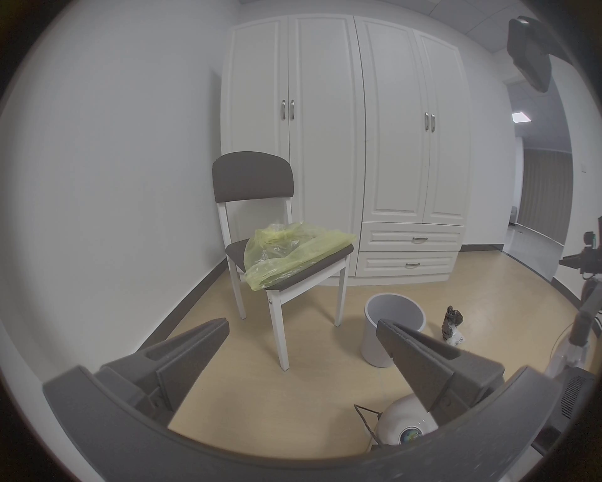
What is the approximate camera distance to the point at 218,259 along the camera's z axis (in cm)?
118.8

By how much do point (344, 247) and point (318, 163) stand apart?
0.490 m

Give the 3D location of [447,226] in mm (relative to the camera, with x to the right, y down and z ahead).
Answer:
(949, -99, 833)

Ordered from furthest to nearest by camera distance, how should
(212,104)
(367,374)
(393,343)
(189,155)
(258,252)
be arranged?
(212,104), (189,155), (367,374), (258,252), (393,343)

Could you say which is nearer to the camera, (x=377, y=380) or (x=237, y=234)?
(x=377, y=380)

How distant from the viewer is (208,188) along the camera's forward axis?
3.429 feet

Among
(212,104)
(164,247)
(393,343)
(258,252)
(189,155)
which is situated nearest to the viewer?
(393,343)

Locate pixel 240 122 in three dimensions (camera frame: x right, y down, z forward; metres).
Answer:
(-0.332, -0.648, 0.736)

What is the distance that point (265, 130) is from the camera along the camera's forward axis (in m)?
0.747

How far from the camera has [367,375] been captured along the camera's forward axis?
1.601 ft

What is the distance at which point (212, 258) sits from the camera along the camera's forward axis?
111.4 centimetres

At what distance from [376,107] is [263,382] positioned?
1.348 metres

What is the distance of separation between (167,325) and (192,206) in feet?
2.291

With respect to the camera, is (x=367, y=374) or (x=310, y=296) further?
(x=310, y=296)

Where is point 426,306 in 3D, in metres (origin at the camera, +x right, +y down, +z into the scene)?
(0.752, 0.391, 0.787)

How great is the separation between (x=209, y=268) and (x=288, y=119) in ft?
3.544

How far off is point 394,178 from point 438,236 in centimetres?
49.9

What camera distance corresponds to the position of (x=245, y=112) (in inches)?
28.05

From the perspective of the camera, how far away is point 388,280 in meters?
1.010

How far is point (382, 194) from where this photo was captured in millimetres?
818

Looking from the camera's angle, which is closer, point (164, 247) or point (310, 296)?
point (164, 247)

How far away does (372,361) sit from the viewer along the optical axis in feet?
1.690

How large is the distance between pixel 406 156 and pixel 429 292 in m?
0.882
